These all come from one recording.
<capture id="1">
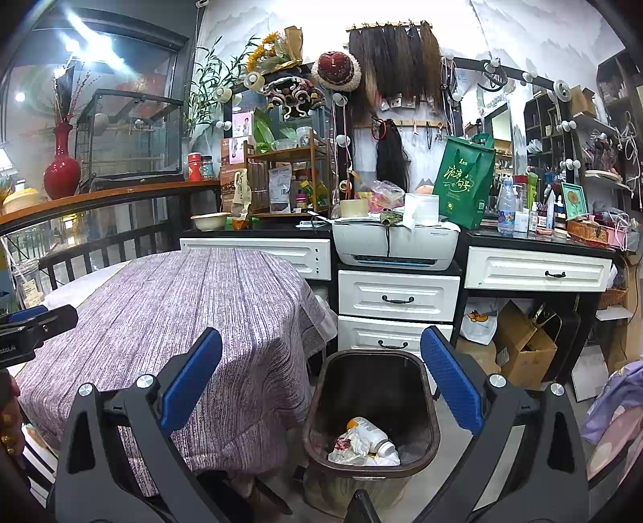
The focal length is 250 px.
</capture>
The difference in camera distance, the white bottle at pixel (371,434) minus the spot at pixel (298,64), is -19.4 inches.
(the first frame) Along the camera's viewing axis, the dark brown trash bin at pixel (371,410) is 21.5 inches out.
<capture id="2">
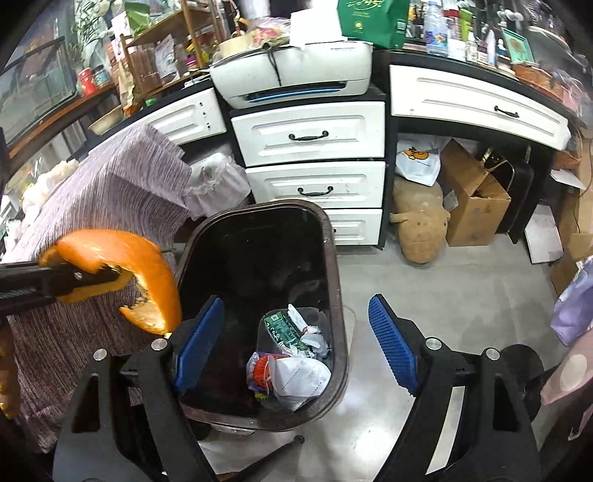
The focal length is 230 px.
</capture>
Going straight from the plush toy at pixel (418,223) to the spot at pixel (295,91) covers 22.8 inches.
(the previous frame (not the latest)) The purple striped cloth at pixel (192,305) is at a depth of 15.1 inches.
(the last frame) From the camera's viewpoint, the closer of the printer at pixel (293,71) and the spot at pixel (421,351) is the spot at pixel (421,351).
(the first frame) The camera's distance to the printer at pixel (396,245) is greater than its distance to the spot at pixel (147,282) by 9.6 inches.
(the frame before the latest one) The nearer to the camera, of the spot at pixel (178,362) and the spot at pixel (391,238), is the spot at pixel (178,362).
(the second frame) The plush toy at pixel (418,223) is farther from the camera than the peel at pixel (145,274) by 24.2 inches.
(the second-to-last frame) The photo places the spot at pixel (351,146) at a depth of 42.7 inches.
